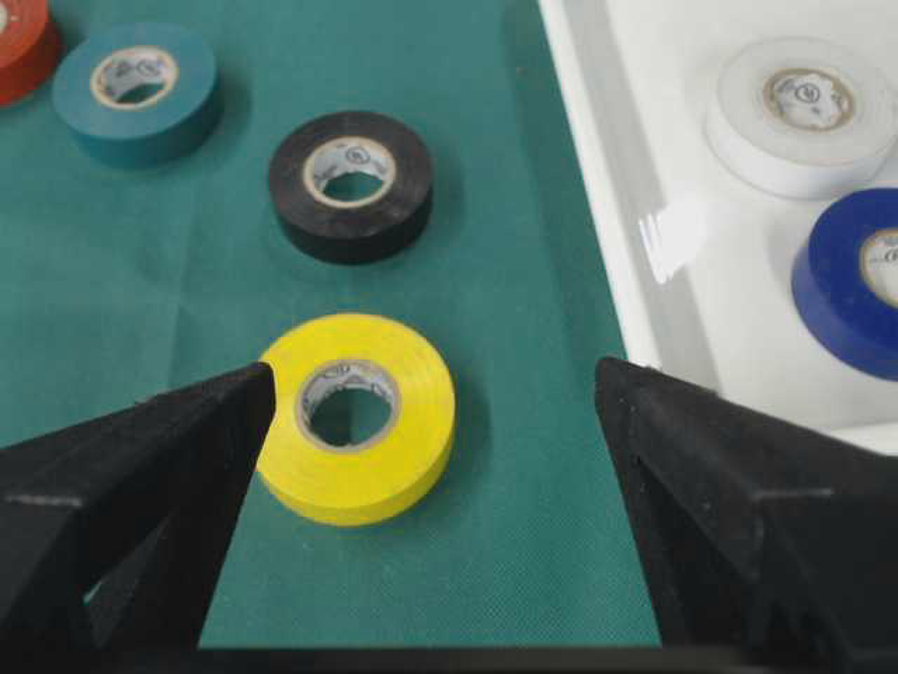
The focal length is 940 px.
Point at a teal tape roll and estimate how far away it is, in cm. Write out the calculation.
Location: (135, 97)
Edge pixels: (55, 105), (215, 85)
Size in pixels = sqrt((215 - 55)^2 + (105 - 85)^2) = 161 px
Actual size: about 7.1 cm
Distance = focal length * actual size / size in pixels = 940 * 7.1 / 161 = 41.5 cm
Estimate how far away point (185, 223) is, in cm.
41.0
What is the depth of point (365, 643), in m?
0.314
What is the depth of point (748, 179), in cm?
38.6
